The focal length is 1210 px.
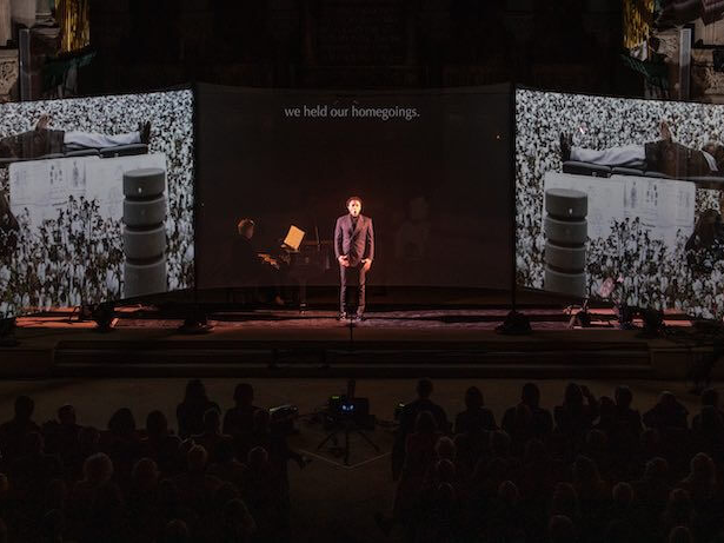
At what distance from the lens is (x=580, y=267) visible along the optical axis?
17.6 metres

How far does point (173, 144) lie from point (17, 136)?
276 cm

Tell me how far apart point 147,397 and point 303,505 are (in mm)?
5304

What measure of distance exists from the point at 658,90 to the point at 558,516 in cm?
1388

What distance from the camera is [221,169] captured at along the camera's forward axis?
61.2 ft

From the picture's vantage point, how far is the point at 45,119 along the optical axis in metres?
16.1

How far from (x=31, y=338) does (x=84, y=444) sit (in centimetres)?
899

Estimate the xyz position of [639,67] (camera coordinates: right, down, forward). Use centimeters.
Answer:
(491, -360, 2154)

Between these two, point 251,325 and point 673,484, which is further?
point 251,325

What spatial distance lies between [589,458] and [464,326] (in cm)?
1049

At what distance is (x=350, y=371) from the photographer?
19.2 metres

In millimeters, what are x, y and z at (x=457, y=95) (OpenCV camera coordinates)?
(1460, -2687, 18628)

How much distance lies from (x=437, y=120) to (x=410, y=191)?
4.07 ft

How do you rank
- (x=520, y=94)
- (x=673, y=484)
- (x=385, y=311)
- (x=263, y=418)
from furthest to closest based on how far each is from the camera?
(x=385, y=311)
(x=520, y=94)
(x=263, y=418)
(x=673, y=484)

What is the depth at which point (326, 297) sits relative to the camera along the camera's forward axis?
23900 millimetres

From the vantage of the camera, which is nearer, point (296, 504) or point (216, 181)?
point (296, 504)

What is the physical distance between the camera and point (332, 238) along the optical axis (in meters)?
19.7

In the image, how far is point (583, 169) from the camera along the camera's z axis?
56.8 feet

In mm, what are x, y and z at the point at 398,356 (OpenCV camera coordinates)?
(585, 1358, 19477)

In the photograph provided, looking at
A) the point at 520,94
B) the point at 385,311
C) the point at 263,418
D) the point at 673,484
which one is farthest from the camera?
the point at 385,311

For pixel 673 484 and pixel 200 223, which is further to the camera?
pixel 200 223

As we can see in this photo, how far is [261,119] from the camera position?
18.8 m

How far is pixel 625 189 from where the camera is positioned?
16.8 m
